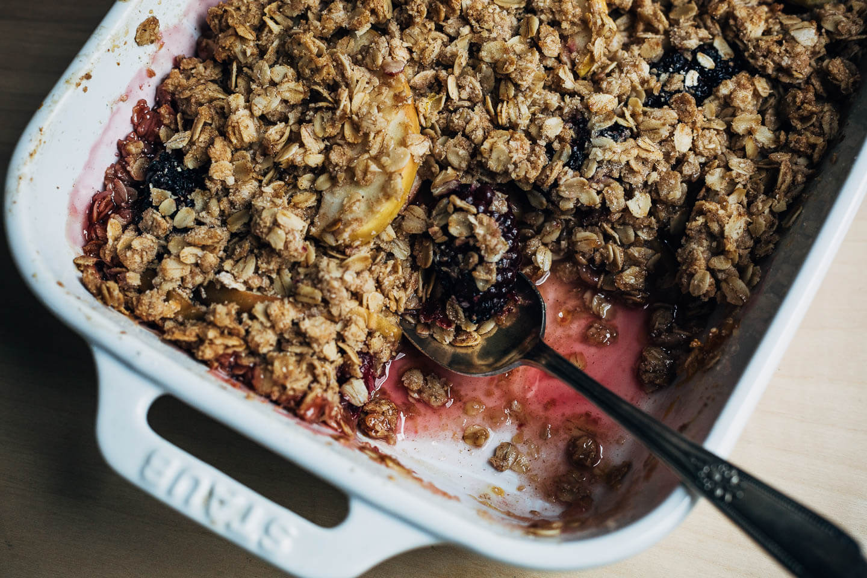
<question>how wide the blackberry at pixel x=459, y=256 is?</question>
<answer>2.3 cm, roughly.</answer>
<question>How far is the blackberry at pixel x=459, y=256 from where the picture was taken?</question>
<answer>Roughly 23.7 cm.</answer>
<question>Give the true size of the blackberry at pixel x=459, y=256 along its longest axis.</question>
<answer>3.6 cm or so.</answer>
